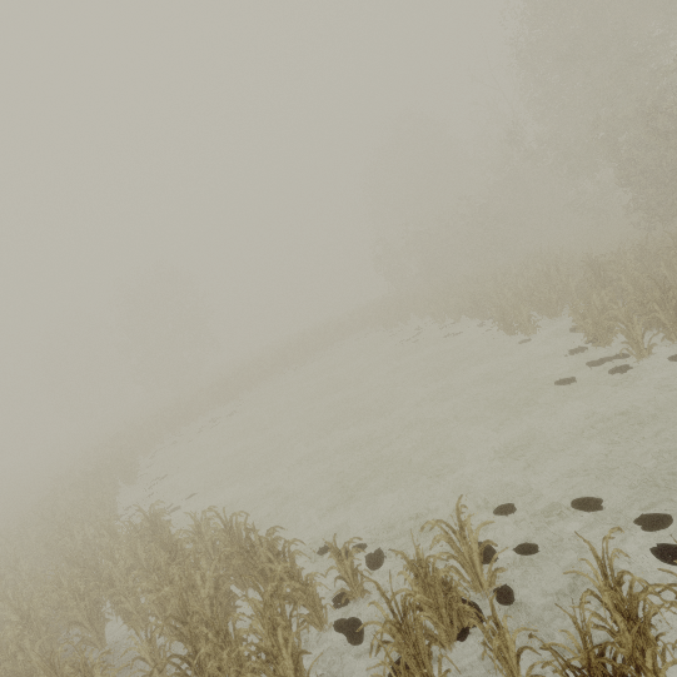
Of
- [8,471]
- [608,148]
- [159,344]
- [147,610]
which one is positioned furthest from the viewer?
[8,471]

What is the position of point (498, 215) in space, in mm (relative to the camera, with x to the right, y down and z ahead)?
(10867, -8266, 28268)

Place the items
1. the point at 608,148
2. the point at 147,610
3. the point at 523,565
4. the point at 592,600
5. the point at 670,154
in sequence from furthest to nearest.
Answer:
the point at 608,148 > the point at 670,154 > the point at 147,610 > the point at 523,565 > the point at 592,600

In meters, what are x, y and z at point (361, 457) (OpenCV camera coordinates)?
(0.73, 4.00, 13.18)

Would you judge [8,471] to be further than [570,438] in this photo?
Yes

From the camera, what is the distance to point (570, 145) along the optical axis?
976 inches

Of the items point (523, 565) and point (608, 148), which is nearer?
point (523, 565)

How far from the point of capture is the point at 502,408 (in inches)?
484

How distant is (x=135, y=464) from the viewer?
2289 cm

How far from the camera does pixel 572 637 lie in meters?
3.94

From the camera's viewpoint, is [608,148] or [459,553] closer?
[459,553]

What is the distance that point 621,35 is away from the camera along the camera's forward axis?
19.8m

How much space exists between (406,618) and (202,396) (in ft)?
88.1

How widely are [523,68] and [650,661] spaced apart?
94.1ft

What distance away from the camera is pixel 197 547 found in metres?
9.47

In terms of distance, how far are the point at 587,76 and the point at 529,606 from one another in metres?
22.7

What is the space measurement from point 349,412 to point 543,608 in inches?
476

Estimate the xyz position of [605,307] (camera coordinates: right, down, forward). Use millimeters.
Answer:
(8071, -904, 12554)
